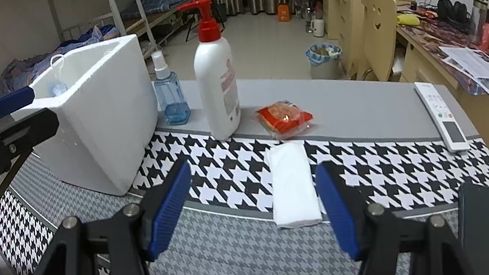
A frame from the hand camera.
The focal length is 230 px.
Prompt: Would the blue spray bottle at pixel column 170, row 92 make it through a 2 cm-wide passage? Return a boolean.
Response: False

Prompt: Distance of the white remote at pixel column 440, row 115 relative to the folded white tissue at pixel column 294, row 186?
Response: 29.3 cm

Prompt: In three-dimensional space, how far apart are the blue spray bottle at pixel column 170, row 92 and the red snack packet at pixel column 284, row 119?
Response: 18.1 cm

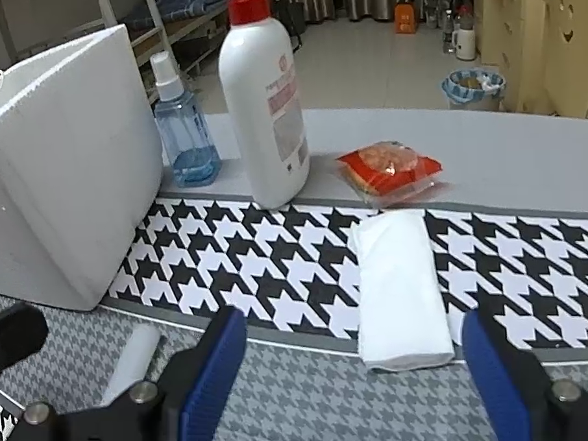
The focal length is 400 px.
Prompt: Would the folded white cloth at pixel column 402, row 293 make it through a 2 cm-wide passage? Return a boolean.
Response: False

